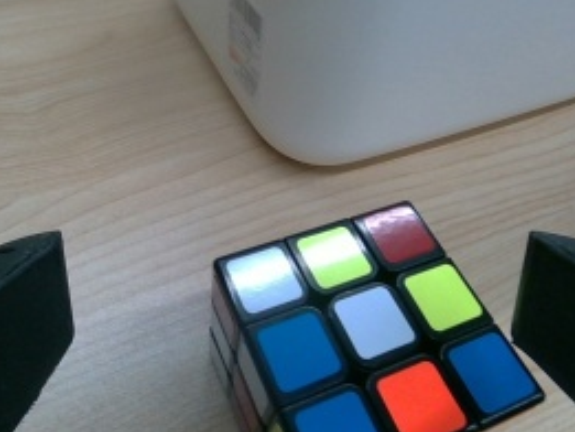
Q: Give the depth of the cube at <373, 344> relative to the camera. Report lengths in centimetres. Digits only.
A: 10.5
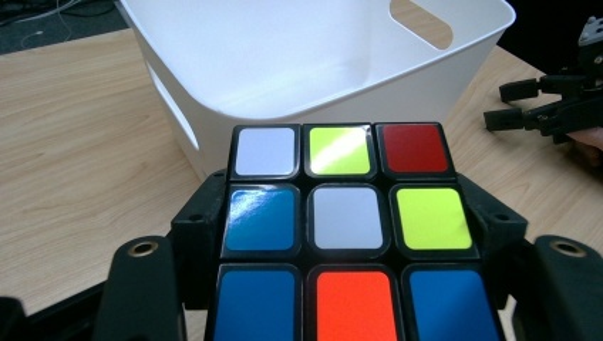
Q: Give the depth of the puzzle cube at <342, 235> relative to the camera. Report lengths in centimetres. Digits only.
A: 7.5
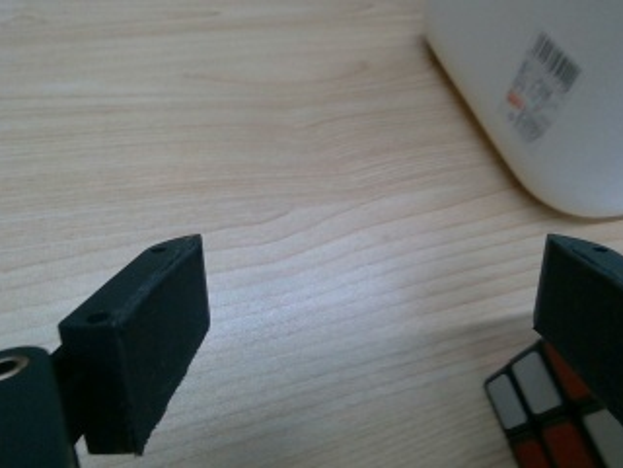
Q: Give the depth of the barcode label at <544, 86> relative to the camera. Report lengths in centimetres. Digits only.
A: 15.5
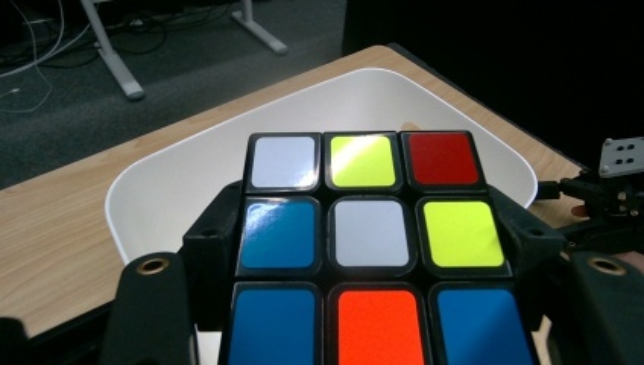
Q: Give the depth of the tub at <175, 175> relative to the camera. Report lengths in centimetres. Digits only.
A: 23.4
